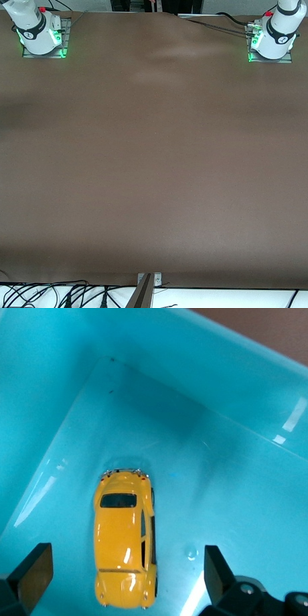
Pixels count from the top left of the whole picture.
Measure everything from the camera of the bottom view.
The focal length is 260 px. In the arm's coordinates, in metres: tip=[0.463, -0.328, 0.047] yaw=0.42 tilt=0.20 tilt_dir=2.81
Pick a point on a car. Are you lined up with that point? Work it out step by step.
Car: pixel (125, 543)
Going straight down, the gripper lands at: (136, 540)
Gap right in the picture ≈ -0.008 m
Gap up in the picture ≈ -0.002 m
Picture right, in the arm's axes = (cos(yaw), sin(yaw)) = (cos(0.42), sin(0.42)) = (0.913, 0.408)
Picture up, in the arm's axes = (-sin(yaw), cos(yaw)) = (-0.408, 0.913)
Move = gap right × picture right + gap up × picture up = -0.008 × (0.913, 0.408) + (-0.002) × (-0.408, 0.913) = (-0.006, -0.005) m
New position = tip + move = (0.463, -0.328) + (-0.006, -0.005) = (0.457, -0.333) m
Length of the move = √((-0.006)² + (-0.005)²) = 0.008 m
Lined up (within 0.02 m)? 0.008 < 0.02, so yes
